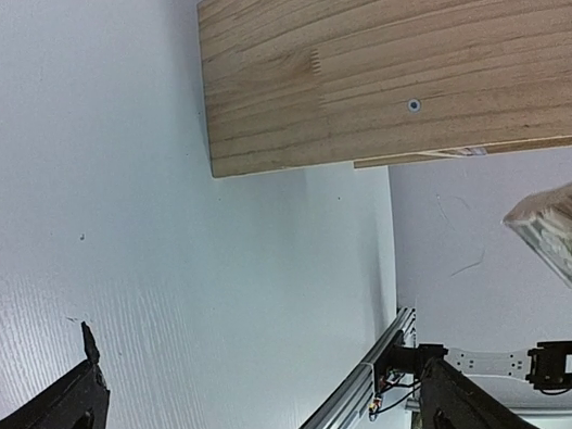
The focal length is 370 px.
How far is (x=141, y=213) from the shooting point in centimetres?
29.6

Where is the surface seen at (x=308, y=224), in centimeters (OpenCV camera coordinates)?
(3.3, 1.4, 53.6)

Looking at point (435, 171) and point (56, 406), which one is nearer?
point (56, 406)

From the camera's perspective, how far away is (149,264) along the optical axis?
0.30 m

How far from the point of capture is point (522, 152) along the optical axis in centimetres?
75.1

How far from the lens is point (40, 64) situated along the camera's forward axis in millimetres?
215

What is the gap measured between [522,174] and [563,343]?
0.41 metres

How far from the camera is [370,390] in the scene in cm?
70.5

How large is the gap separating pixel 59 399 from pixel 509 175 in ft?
3.06

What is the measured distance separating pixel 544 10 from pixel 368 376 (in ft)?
2.26

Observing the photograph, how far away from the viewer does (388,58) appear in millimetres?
261

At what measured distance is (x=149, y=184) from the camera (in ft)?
1.00

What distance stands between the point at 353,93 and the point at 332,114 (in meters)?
0.02

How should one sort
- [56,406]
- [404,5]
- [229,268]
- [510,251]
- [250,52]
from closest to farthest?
[56,406] < [404,5] < [250,52] < [229,268] < [510,251]

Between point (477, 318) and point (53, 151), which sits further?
point (477, 318)

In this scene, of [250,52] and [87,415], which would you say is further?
[250,52]

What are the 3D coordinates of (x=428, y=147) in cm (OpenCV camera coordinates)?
(10.5, -4.9, 25.7)

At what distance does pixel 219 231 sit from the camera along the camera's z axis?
378mm

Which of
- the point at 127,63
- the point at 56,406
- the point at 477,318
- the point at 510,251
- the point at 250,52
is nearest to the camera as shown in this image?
the point at 56,406

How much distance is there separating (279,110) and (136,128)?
0.13m

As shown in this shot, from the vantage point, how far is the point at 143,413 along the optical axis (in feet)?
0.91

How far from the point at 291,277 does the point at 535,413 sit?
0.90 meters

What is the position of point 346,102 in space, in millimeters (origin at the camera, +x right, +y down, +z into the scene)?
(49, -89, 285)
